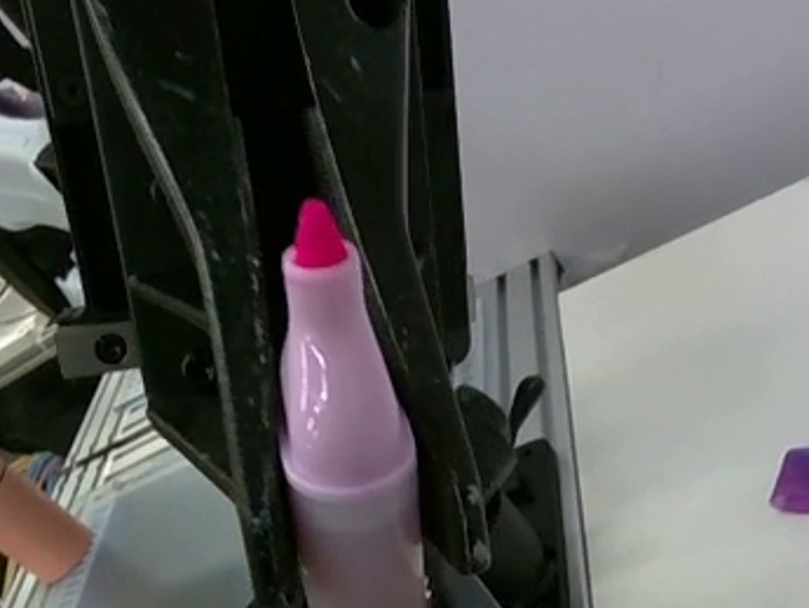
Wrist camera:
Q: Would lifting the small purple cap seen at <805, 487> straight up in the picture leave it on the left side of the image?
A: no
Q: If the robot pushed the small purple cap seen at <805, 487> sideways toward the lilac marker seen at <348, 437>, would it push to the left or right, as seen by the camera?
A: left
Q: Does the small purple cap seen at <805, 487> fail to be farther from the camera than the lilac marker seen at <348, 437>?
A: no
